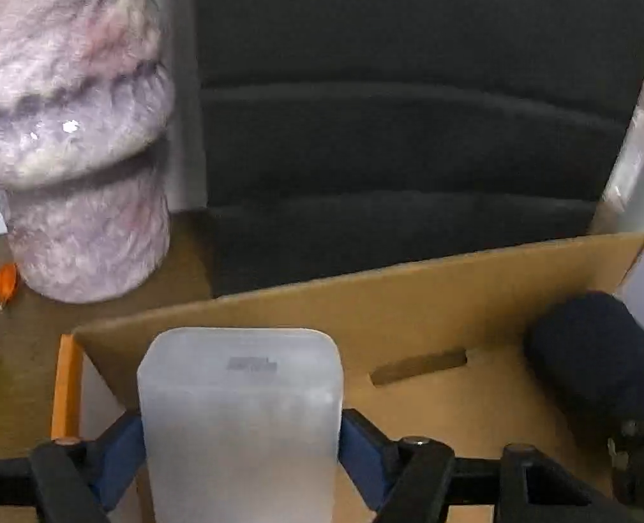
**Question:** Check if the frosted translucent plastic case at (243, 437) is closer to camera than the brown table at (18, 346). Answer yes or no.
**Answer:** yes

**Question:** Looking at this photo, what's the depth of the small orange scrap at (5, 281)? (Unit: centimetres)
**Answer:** Its depth is about 26.0 cm.

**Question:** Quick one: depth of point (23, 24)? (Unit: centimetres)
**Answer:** 14.7 cm from the camera.

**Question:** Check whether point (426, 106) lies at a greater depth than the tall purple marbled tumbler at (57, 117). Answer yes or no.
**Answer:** yes

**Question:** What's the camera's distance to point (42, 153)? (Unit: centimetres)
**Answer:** Its depth is about 18.2 cm.

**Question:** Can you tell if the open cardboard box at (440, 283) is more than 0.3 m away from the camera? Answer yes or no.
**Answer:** no

